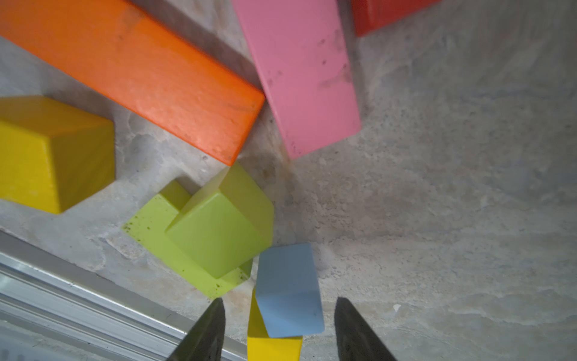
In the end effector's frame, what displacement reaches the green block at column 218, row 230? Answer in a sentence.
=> Measured from the fingertips in the gripper frame, the green block at column 218, row 230 lies 0.025 metres left, 0.039 metres up and 0.003 metres forward.
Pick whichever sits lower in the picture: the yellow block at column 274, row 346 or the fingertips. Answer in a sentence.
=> In the picture, the yellow block at column 274, row 346 appears lower than the fingertips.
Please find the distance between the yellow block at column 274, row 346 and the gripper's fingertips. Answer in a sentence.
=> The straight-line distance between the gripper tips and the yellow block at column 274, row 346 is 0.027 metres.
